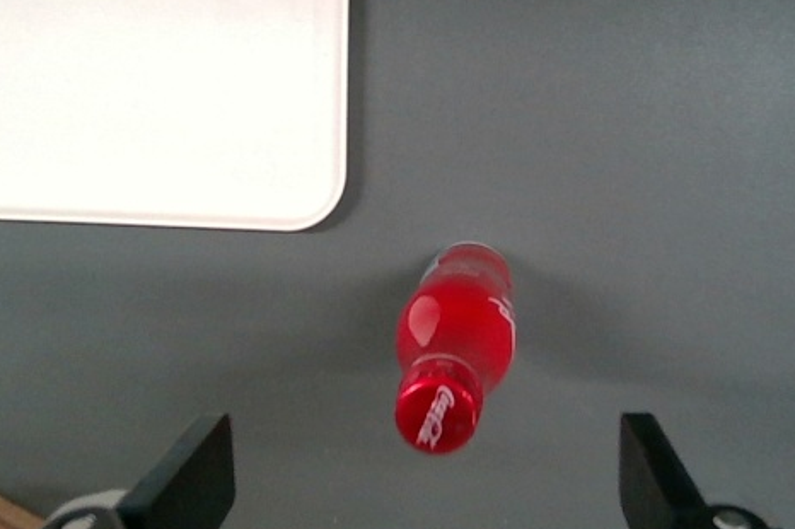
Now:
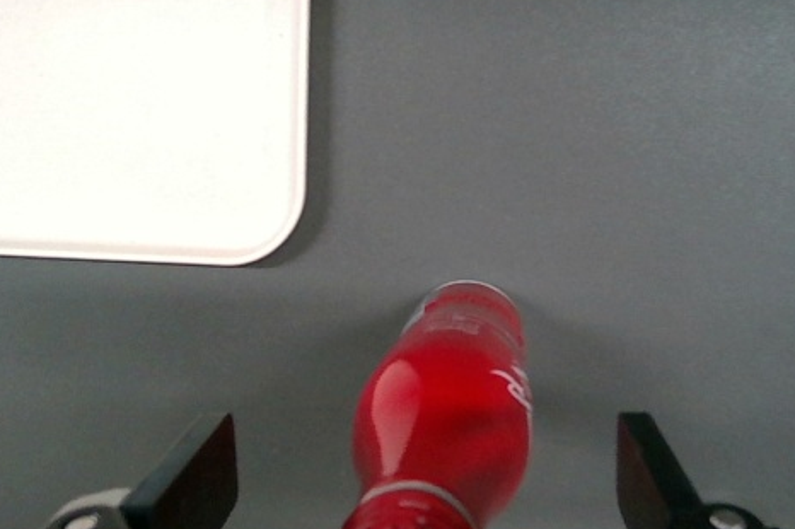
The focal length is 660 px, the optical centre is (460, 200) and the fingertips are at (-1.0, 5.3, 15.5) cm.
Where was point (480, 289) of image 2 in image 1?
[478, 248]
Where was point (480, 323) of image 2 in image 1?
[480, 271]
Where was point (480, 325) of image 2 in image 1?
[480, 272]
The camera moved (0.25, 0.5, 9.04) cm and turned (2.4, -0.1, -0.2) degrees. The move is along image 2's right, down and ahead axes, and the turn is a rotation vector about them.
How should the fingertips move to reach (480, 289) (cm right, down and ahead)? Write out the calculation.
In image 1: (478, 248)
Lens distortion: small
With the camera's turn undone = (478, 248) rotated by (-2.4, 0.1, 0.2) degrees = (479, 276)
Shift in y = 276 - 289 = -13 px
Pixels from centre = 276 - 200 = 76 px
Depth = (focal length * move down - pixels from centre * move ahead) / shift = (660 * 0.5 - 76 * 9.04) / (-13) = (330 - 687.04) / (-13) = -357.04 / (-13) = 27.5 cm
Right of the camera = (x - centre x) * depth / focal length = (480 - 460) * 27.5 / 660 = 0.8 cm
Down from the camera = (y - centre y) * depth / focal length = (289 - 200) * 27.5 / 660 = 3.7 cm
From the fingertips = (right, down, depth) - fingertips = (0.8, 3.7, 27.5) - (-1.0, 5.3, 15.5) = (1.8, -1.6, 12.0) cm
Between the fingers? no
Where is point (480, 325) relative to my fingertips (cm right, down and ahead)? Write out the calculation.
In image 1: (480, 272)
Lens distortion: small
With the camera's turn undone = (480, 272) rotated by (-2.4, 0.1, 0.2) degrees = (481, 300)
Shift in y = 300 - 325 = -25 px
Pixels from centre = 300 - 200 = 100 px
Depth = (focal length * move down - pixels from centre * move ahead) / shift = (660 * 0.5 - 100 * 9.04) / (-25) = (330 - 904) / (-25) = -574 / (-25) = 23.0 cm
Right of the camera = (x - centre x) * depth / focal length = (480 - 460) * 23.0 / 660 = 0.7 cm
Down from the camera = (y - centre y) * depth / focal length = (325 - 200) * 23.0 / 660 = 4.4 cm
From the fingertips = (right, down, depth) - fingertips = (0.7, 4.4, 23.0) - (-1.0, 5.3, 15.5) = (1.7, -0.9, 7.5) cm
Between the fingers? no
